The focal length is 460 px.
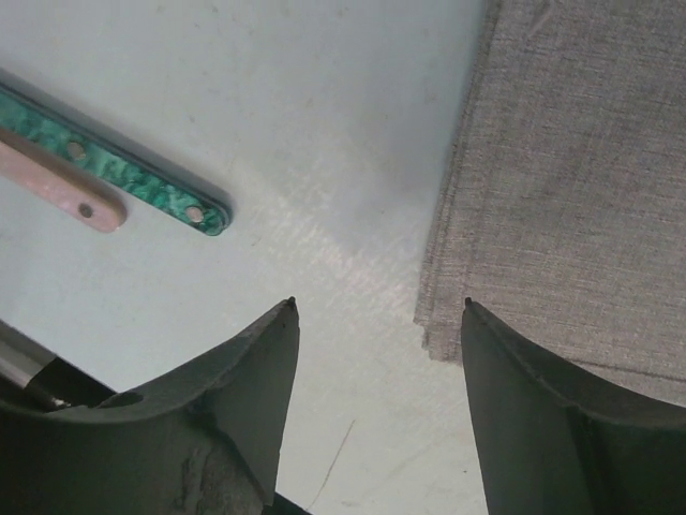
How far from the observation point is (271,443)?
11.5cm

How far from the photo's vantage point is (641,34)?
127 mm

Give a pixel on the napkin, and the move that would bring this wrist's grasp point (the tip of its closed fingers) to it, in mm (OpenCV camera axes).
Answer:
[654, 184], offset (91, -41, -6)

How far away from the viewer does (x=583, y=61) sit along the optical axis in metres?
0.133

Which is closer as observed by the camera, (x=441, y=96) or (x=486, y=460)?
(x=486, y=460)

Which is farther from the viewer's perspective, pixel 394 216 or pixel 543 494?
pixel 394 216

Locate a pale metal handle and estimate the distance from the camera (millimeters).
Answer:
(20, 162), 177 millimeters

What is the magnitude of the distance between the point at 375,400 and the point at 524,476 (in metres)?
0.132

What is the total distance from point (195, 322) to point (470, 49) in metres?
0.154

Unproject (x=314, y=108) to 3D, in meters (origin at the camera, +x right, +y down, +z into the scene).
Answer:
(-0.009, -0.050, 0.156)

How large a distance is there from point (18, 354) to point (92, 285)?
0.217ft

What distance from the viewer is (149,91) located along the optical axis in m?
0.165

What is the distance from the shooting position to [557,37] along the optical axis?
0.431 feet

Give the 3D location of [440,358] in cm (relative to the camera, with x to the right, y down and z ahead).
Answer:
(4.1, 4.3, 19.2)

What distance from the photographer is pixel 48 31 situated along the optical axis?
0.162 m

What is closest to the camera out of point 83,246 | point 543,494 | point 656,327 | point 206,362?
point 543,494

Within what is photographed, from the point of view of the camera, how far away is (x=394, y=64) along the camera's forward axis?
145mm

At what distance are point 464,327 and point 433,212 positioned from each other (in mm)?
46

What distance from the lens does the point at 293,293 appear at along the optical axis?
0.191 m
